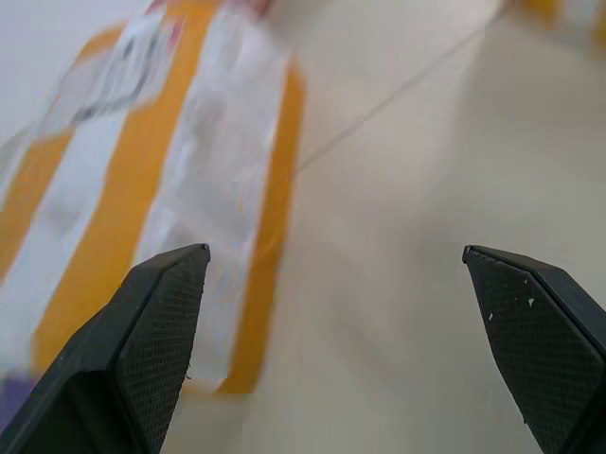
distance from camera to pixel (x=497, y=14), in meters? 0.260 meters
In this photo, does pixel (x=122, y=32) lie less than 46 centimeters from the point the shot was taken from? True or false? true
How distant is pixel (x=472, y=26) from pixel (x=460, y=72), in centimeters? 4.2 centimeters
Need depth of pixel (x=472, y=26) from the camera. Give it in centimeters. 26.6 centimeters
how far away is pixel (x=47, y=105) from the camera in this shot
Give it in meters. 0.269 meters
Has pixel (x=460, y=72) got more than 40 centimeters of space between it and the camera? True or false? false
